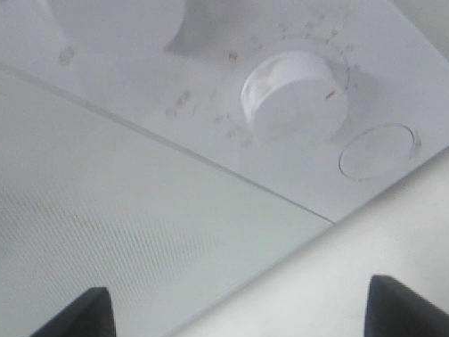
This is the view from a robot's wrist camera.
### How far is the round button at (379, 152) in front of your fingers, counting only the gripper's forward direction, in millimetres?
About 89 millimetres, forward only.

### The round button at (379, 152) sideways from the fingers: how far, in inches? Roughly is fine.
3 inches right.

